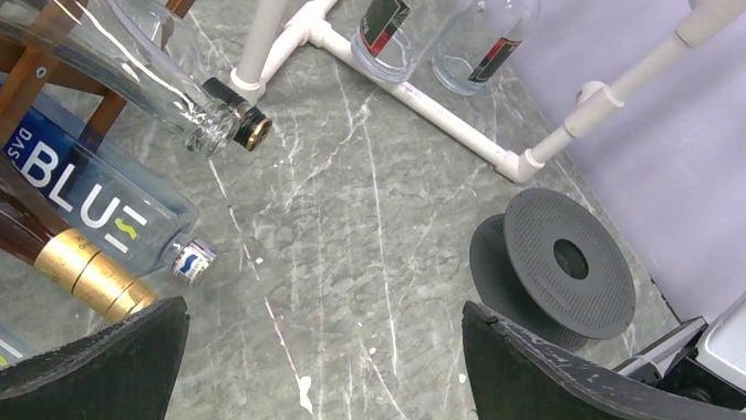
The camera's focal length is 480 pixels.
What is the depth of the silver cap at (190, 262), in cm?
35.7
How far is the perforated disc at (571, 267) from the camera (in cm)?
54.2
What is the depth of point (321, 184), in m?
0.547
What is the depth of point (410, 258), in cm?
54.9
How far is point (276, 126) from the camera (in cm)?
55.9
